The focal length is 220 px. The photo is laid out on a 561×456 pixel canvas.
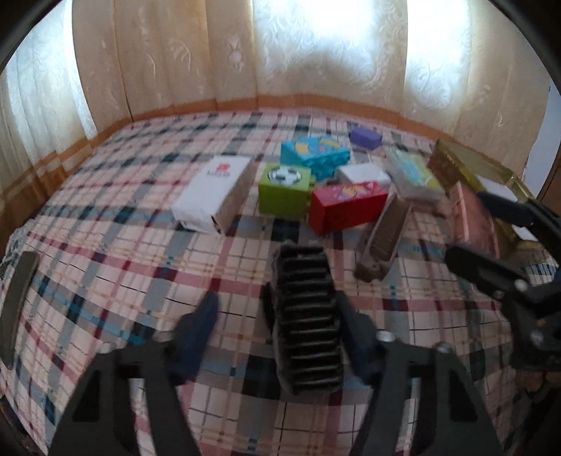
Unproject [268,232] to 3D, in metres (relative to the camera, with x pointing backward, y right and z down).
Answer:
(-0.165, -0.005, -0.006)

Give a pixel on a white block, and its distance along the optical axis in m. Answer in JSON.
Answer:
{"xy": [364, 173], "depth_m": 0.186}

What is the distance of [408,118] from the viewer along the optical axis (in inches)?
12.28

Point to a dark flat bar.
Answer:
(17, 306)

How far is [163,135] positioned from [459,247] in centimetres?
41.1

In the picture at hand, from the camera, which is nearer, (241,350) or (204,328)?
(204,328)

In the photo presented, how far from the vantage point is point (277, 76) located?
0.297 meters

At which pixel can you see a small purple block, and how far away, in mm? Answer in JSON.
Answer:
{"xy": [366, 138], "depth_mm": 256}

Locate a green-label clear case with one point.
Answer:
(414,175)

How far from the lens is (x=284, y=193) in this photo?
158 mm

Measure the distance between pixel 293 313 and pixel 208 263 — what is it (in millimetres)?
85

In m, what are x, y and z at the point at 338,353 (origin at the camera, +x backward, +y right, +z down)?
(-0.077, 0.026, 0.047)

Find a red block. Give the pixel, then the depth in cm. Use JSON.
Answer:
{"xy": [347, 207], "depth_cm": 14.9}

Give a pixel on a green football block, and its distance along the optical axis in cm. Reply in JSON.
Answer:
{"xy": [284, 192], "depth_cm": 15.7}

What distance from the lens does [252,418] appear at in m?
0.084

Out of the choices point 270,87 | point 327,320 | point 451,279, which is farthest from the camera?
point 270,87

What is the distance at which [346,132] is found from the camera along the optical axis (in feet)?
0.976

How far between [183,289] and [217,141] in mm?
221

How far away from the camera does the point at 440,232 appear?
0.168 meters

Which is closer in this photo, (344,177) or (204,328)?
(204,328)

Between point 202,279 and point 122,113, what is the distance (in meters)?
0.505

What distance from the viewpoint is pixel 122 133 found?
35.2 cm

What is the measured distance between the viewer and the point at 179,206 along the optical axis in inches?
5.95
